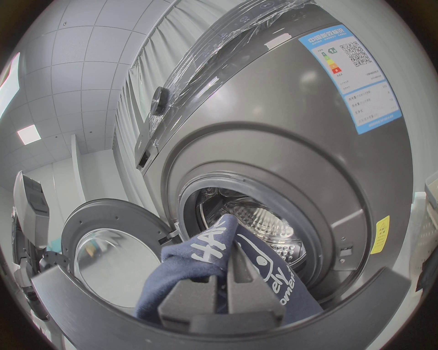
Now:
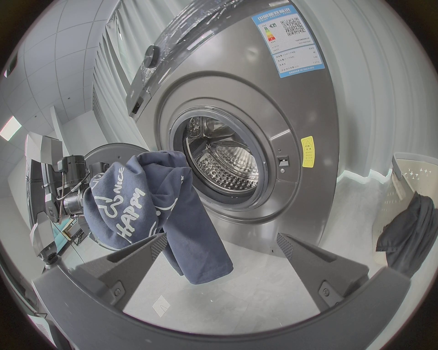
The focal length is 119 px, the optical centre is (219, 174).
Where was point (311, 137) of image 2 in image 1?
[387, 218]
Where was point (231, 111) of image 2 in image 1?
[273, 185]
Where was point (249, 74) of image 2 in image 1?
[308, 127]
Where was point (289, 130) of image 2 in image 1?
[361, 210]
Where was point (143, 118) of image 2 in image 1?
[149, 176]
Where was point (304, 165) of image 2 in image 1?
[372, 251]
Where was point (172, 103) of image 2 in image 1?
[183, 164]
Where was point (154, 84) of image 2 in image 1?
[162, 136]
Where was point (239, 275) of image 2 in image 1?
out of view
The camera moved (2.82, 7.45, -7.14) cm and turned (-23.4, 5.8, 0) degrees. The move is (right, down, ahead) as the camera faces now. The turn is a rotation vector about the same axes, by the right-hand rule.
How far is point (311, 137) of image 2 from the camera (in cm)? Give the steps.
In image 1: (387, 218)
Lens distortion: too large to triangulate
Depth ≈ 14.8 cm
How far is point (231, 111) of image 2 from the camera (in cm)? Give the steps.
In image 1: (273, 185)
Lens distortion: too large to triangulate
Depth ≈ 20.3 cm
